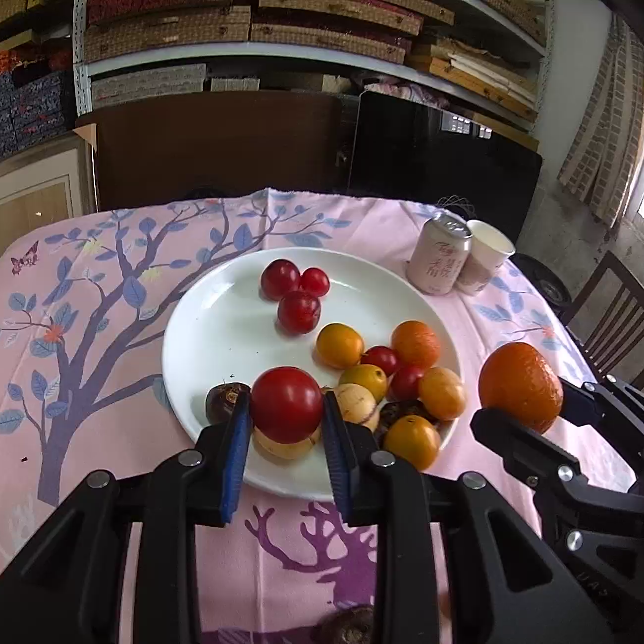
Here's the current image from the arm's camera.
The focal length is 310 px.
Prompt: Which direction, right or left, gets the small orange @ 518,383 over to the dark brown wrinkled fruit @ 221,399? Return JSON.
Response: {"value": "left"}

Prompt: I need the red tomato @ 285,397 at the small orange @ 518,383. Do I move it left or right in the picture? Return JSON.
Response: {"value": "right"}

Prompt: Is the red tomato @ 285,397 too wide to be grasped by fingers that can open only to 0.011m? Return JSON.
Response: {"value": true}

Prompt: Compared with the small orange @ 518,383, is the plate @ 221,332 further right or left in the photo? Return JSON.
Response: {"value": "left"}

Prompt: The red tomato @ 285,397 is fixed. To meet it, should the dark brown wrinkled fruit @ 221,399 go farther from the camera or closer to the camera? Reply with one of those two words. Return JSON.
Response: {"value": "closer"}

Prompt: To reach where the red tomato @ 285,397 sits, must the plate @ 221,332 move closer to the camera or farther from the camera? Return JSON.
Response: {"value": "closer"}

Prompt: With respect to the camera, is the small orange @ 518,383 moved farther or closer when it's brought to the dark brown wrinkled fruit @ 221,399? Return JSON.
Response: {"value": "farther"}

